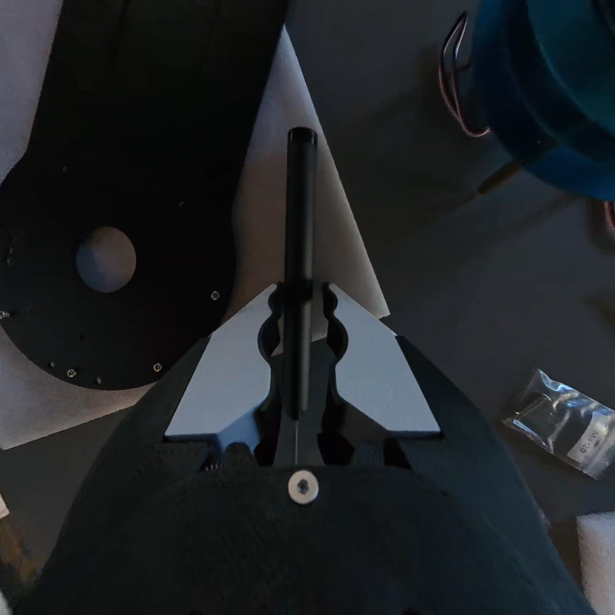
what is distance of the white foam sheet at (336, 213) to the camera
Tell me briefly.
Roughly 6.0 in.
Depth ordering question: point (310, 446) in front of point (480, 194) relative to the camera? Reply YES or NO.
NO
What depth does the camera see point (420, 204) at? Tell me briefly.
The camera is 6.0 in from point (420, 204).
